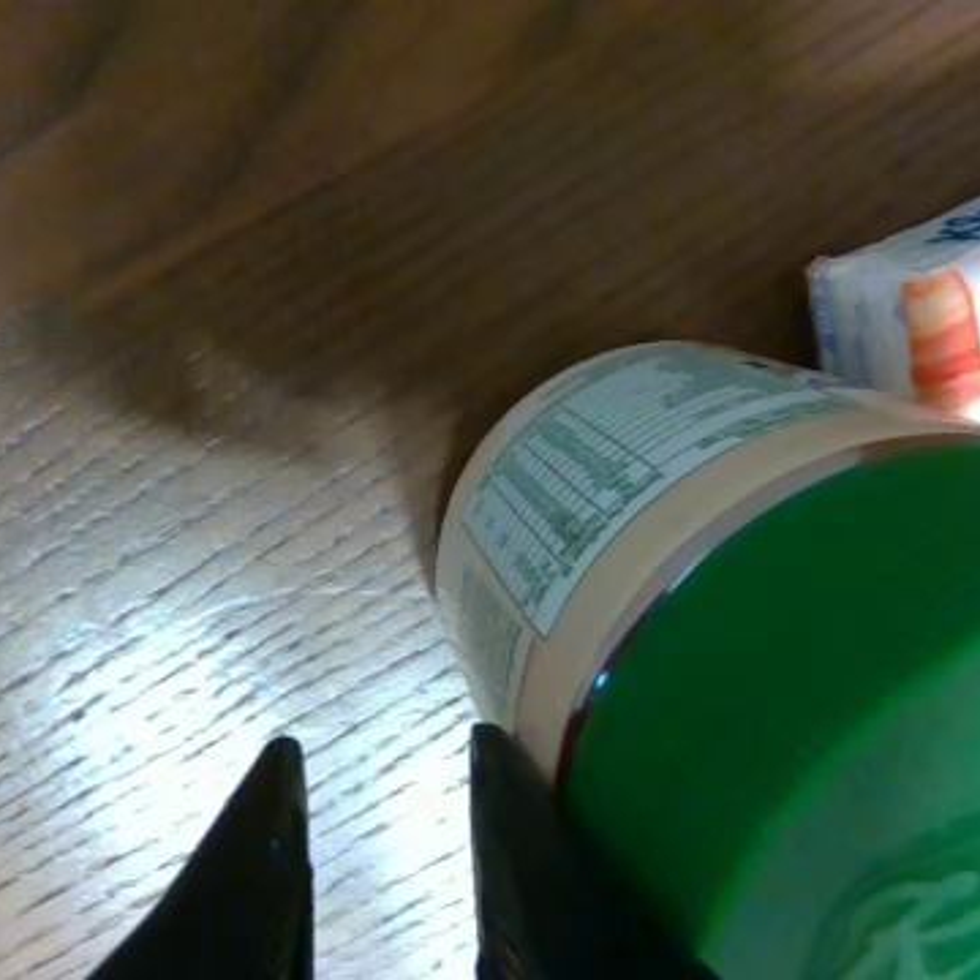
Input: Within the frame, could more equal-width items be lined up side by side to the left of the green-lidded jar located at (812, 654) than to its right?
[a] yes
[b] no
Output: a
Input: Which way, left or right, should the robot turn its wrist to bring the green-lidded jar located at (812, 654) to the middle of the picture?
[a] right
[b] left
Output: a
